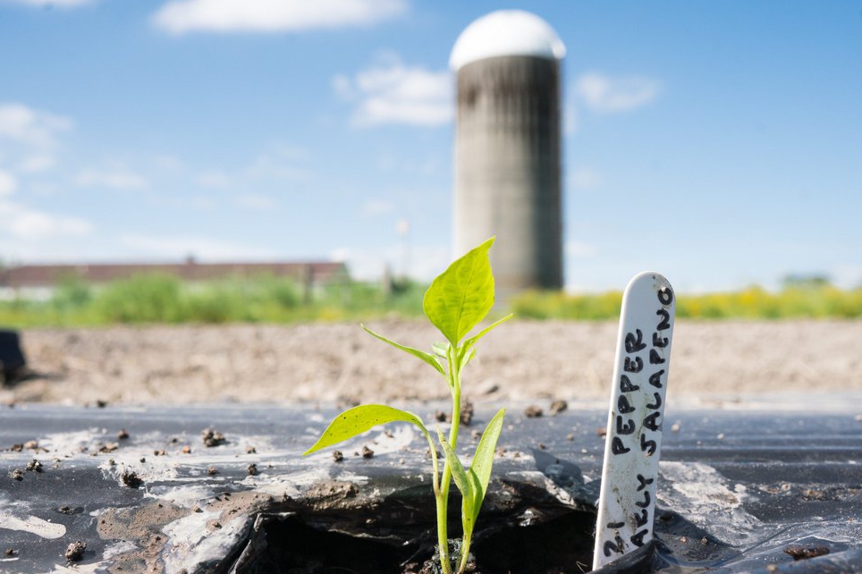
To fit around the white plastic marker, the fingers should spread 1.9 cm.
